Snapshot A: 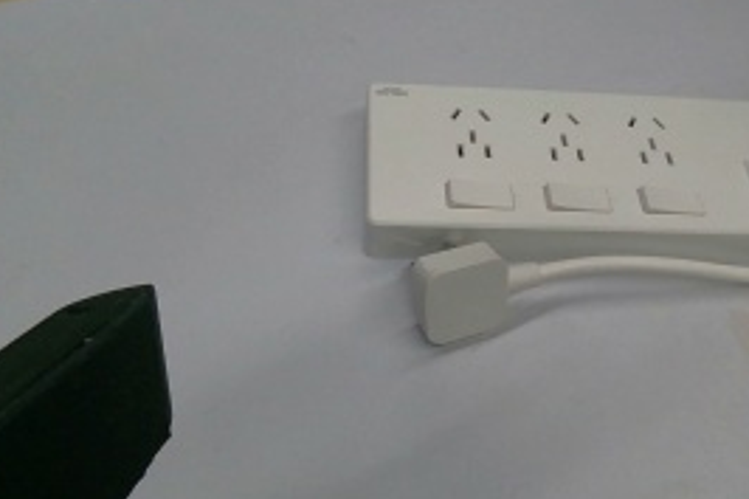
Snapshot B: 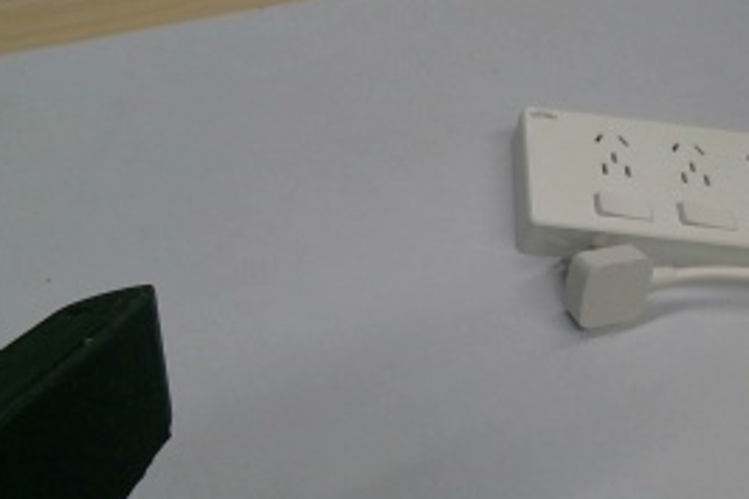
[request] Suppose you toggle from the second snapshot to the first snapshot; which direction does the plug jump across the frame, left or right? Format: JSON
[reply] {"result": "left"}
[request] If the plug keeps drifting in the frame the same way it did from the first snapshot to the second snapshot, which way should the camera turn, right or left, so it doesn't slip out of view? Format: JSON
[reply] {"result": "right"}
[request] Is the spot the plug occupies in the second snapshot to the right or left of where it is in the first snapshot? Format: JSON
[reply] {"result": "right"}
